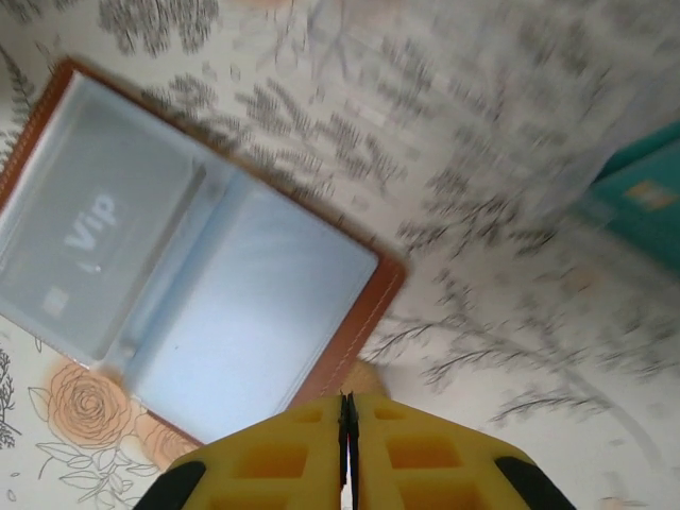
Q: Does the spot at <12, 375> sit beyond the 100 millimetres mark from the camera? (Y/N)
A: Y
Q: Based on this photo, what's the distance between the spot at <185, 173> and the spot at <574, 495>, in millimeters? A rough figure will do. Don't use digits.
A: One hundred ninety-four millimetres
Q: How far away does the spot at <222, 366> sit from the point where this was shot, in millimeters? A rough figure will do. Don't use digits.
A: One hundred fifty-five millimetres
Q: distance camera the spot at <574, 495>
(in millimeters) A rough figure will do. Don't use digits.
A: One hundred sixty millimetres
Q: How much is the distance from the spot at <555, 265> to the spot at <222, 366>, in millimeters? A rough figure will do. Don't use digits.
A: One hundred thirty-one millimetres
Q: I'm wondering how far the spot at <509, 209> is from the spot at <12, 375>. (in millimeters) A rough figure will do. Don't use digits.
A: Two hundred sixteen millimetres
